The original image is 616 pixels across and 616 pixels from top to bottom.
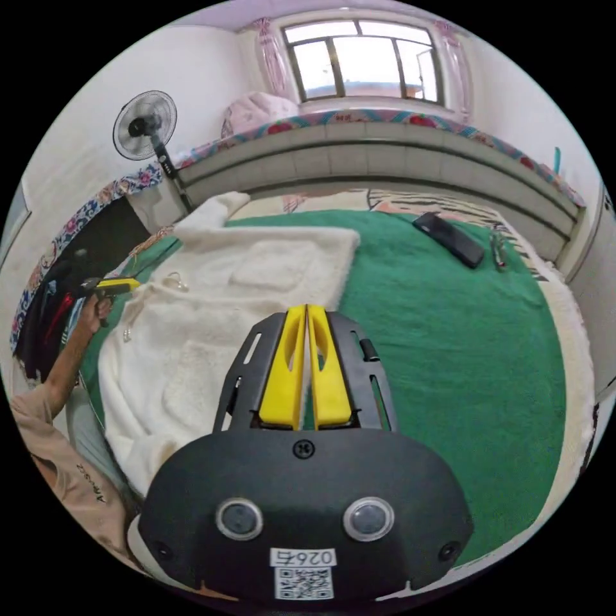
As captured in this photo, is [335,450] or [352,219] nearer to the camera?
[335,450]

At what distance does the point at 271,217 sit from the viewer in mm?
565

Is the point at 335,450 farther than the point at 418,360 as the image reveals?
No

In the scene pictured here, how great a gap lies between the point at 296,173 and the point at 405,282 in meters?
1.22

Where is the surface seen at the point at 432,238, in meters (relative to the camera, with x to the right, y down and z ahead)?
(0.309, -0.185, 0.366)

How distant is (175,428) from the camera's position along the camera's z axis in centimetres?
21.1

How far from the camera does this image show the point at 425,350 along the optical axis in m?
0.24

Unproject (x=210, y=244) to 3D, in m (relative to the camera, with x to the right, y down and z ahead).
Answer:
(-0.311, -0.216, 0.497)

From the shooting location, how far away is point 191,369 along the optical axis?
0.28 m

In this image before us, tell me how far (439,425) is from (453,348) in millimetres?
122

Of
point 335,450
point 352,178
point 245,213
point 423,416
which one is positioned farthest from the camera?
point 352,178

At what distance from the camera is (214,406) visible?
228 mm

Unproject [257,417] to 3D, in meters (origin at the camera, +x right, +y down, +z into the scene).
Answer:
(-0.020, 0.041, 0.062)

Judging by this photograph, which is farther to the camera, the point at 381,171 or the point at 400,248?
the point at 381,171

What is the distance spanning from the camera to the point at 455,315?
0.844 feet

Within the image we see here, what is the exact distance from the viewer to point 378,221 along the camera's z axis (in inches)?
16.85

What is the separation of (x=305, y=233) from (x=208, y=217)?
1.362ft

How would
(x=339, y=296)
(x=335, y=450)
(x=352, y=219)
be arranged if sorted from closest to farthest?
(x=335, y=450) < (x=339, y=296) < (x=352, y=219)

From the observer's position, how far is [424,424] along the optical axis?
185 mm

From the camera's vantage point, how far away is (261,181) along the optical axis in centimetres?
115.4

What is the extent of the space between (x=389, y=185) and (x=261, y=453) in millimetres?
1393

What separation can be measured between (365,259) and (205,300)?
36.0cm

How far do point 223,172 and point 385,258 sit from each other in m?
1.52
